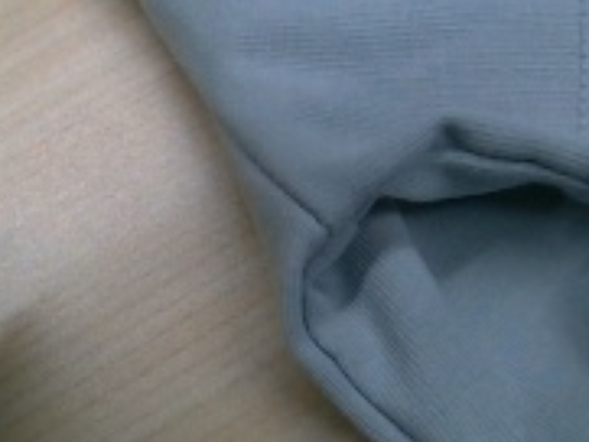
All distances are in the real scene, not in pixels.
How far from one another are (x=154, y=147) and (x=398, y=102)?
4.0 centimetres

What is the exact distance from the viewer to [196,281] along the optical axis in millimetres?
102

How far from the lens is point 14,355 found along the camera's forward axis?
97 mm

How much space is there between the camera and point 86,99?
112 millimetres

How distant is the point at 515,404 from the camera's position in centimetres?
8.8

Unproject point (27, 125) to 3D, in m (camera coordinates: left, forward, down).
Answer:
(0.043, 0.110, -0.015)

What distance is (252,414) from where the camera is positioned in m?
0.096

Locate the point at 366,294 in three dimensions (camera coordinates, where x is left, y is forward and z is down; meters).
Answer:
(-0.009, 0.091, 0.009)

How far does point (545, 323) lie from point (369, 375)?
2.5cm

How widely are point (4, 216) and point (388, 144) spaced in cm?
5.8

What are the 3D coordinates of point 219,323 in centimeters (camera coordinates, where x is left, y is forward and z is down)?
(1.1, 10.0, 1.5)

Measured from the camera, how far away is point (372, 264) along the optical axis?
0.302 ft

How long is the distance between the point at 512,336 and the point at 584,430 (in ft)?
0.045

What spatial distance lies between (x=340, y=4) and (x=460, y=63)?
0.058ft

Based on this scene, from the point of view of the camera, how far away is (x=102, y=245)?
0.103 meters

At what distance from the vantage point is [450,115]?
9.0 centimetres

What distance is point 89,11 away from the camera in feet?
0.387
